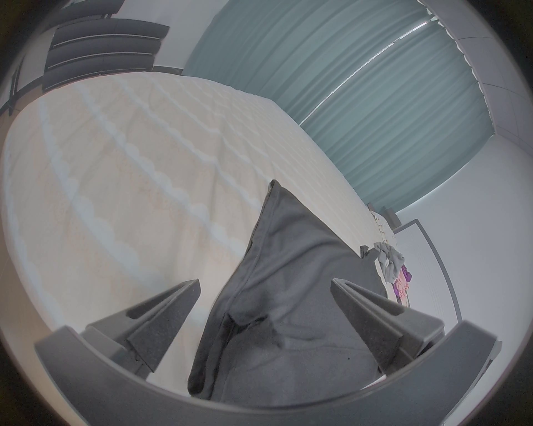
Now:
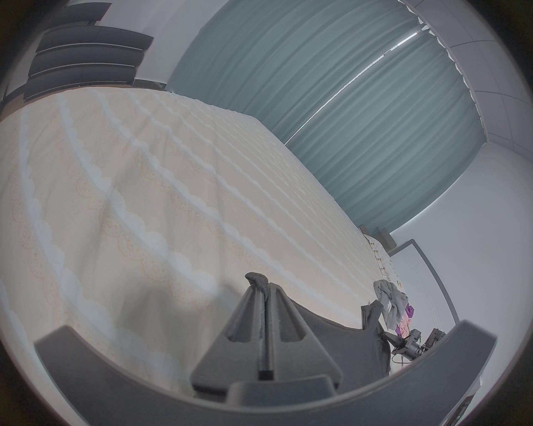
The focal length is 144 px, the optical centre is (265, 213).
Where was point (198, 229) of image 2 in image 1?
[261, 159]
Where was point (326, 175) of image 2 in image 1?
[335, 153]
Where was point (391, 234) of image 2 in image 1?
[397, 213]
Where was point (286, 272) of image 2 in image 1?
[305, 194]
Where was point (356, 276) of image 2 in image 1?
[356, 227]
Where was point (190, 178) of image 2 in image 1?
[250, 137]
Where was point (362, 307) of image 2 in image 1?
[361, 246]
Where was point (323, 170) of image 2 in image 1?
[333, 149]
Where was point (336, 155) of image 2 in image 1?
[346, 135]
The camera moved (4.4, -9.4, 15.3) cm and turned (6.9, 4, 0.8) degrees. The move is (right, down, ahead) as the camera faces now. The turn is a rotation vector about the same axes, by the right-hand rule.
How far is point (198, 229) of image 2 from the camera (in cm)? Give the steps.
Same point in image 1: (261, 159)
Lens distortion: small
With the camera's turn undone = (261, 159) rotated by (-6.9, -4, -0.8) degrees = (251, 178)
Shift in x = 251 - 198 = 53 px
Pixels from centre = 251 - 265 = -14 px
Depth = (focal length * move right - pixels from centre * move ahead) / shift = (144 * 4.4 - (-14) * 15.3) / 53 = (633.6 - (-214.2)) / 53 = 847.8 / 53 = 16.0 cm
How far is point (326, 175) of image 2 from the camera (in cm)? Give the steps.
Same point in image 1: (335, 153)
Lens distortion: too large to triangulate
Depth by eye: about 137.7 cm
